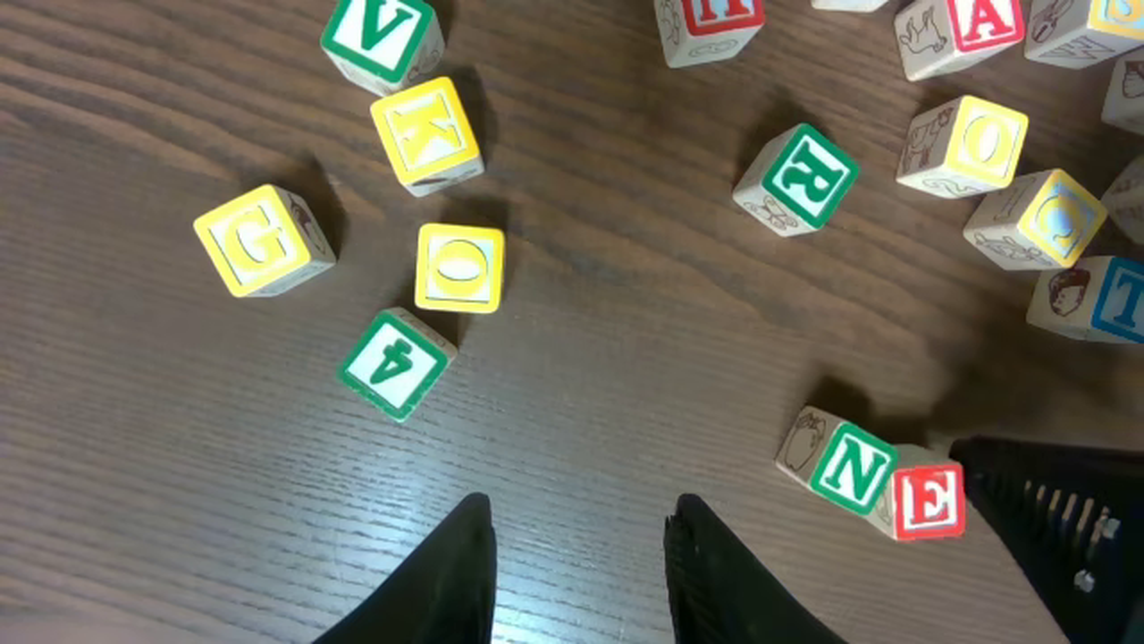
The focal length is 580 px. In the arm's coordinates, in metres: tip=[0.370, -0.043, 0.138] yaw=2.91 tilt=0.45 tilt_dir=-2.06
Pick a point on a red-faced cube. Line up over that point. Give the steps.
Red-faced cube: at (955, 33)
Going straight down, the gripper lands at: (529, 395)
Offset right in the picture ≈ 0.159 m
Offset up in the picture ≈ 0.142 m
Picture right, in the arm's axes = (cos(yaw), sin(yaw)) = (cos(2.91), sin(2.91)) = (-0.973, 0.230)
Picture up, in the arm's axes = (-sin(yaw), cos(yaw)) = (-0.230, -0.973)
Move = offset right × picture right + offset up × picture up = 0.159 × (-0.973, 0.230) + 0.142 × (-0.230, -0.973) = (-0.187, -0.102) m
Goal = tip + move = (0.370, -0.043) + (-0.187, -0.102) = (0.183, -0.145) m
Distance to move = √((-0.187)² + (-0.102)²) = 0.213 m
Lined up already (within 0.02 m)? 0.213 ≥ 0.02, so no
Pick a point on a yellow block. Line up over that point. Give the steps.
Yellow block: at (458, 249)
Going straight down, the gripper lands at: (529, 395)
Offset right in the picture ≈ -0.027 m
Offset up in the picture ≈ 0.056 m
Picture right, in the arm's axes = (cos(yaw), sin(yaw)) = (cos(2.91), sin(2.91)) = (-0.973, 0.230)
Picture up, in the arm's axes = (-sin(yaw), cos(yaw)) = (-0.230, -0.973)
Move = offset right × picture right + offset up × picture up = -0.027 × (-0.973, 0.230) + 0.056 × (-0.230, -0.973) = (0.013, -0.061) m
Goal = tip + move = (0.370, -0.043) + (0.013, -0.061) = (0.383, -0.104) m
Distance to move = √(0.013² + (-0.061)²) = 0.062 m
Lined up already (within 0.02 m)? 0.062 ≥ 0.02, so no
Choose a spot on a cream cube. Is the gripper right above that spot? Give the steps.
Cream cube: at (1034, 222)
Going straight down, the gripper lands at: (529, 395)
Offset right in the picture ≈ 0.195 m
Offset up in the picture ≈ 0.072 m
Picture right, in the arm's axes = (cos(yaw), sin(yaw)) = (cos(2.91), sin(2.91)) = (-0.973, 0.230)
Picture up, in the arm's axes = (-sin(yaw), cos(yaw)) = (-0.230, -0.973)
Move = offset right × picture right + offset up × picture up = 0.195 × (-0.973, 0.230) + 0.072 × (-0.230, -0.973) = (-0.206, -0.025) m
Goal = tip + move = (0.370, -0.043) + (-0.206, -0.025) = (0.164, -0.068) m
Distance to move = √((-0.206)² + (-0.025)²) = 0.208 m
Lined up (within 0.02 m)? 0.208 ≥ 0.02, so no
